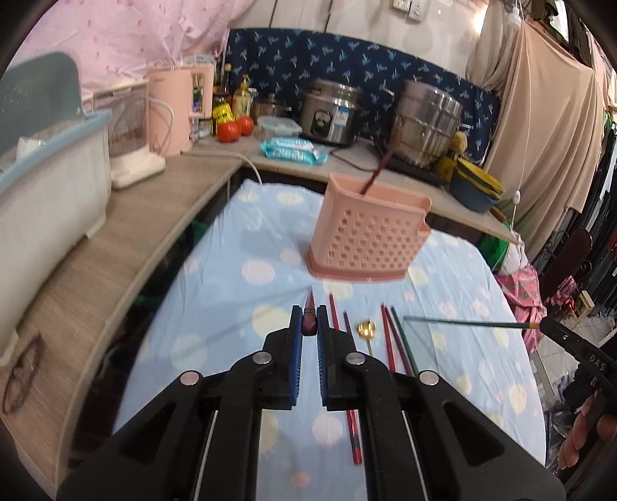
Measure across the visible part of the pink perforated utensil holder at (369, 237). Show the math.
Physical span ~ 15.7 cm
Opposite edges: (360, 280), (381, 183)
Span in pixels = sqrt((381 - 360)**2 + (280 - 183)**2) = 99 px
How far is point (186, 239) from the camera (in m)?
0.368
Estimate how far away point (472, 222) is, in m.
0.672
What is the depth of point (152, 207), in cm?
33.9
